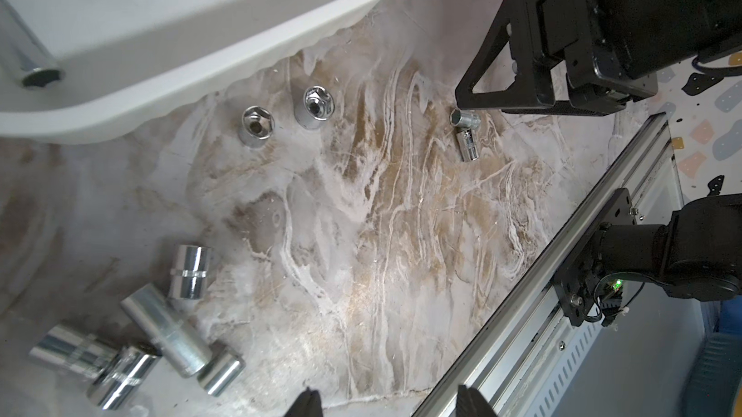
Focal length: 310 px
Say whether the white shallow tub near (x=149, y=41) is less than 10 in from the pincer tips. Yes or no?
yes
